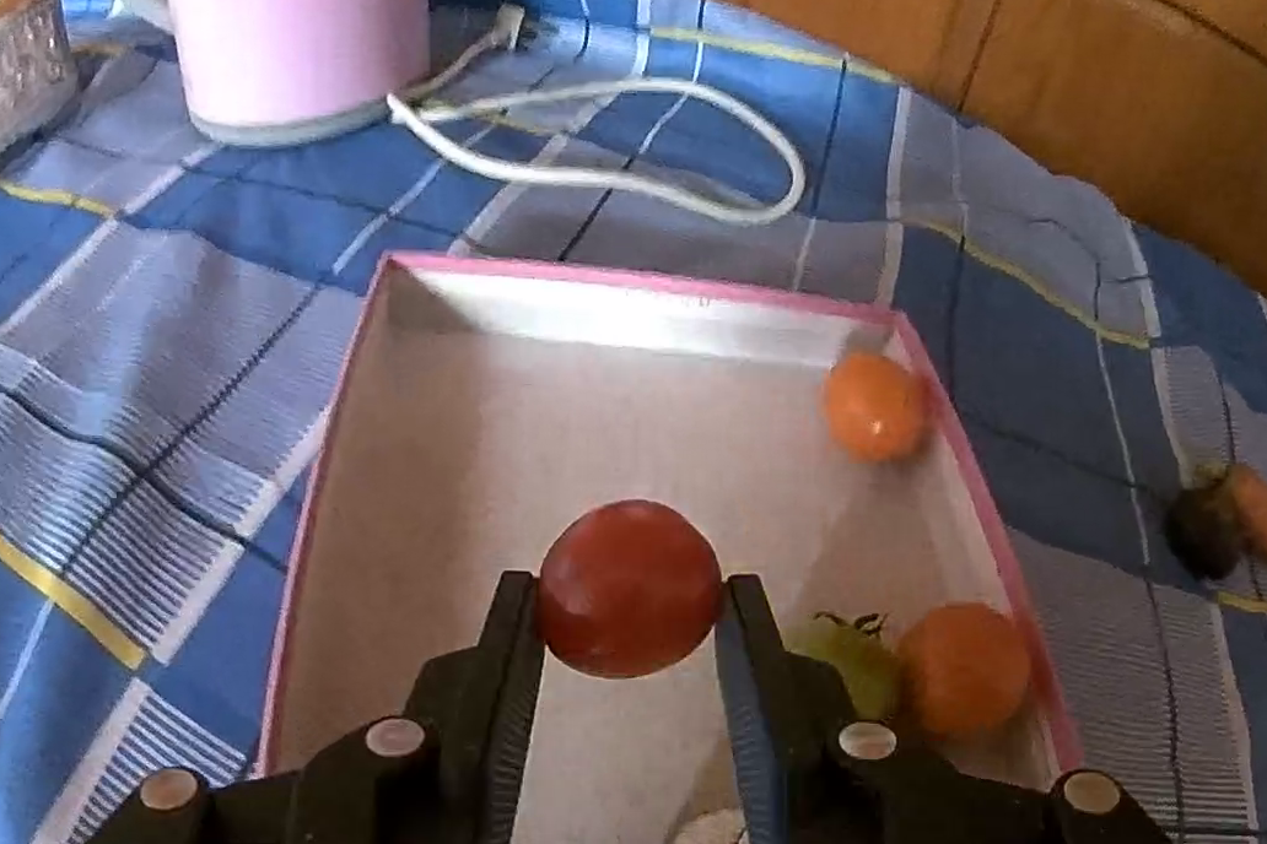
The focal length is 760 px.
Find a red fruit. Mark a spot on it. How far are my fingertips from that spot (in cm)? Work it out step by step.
Where the fingertips would meet: pixel (623, 592), depth ≈ 13.1 cm
Red fruit: pixel (629, 590), depth ≈ 11.0 cm
Ahead = object depth - fingertip depth = 11.0 - 13.1 = -2.1 cm
Right of the fingertips ≈ 0.1 cm
Down from the fingertips ≈ -0.6 cm
Total distance = √(ahead² + right² + down²) = √((-2.1)² + 0.1² + (-0.6)²) = 2.2 cm
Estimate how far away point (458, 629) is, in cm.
18.2
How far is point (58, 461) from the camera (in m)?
0.19
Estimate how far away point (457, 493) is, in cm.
21.0
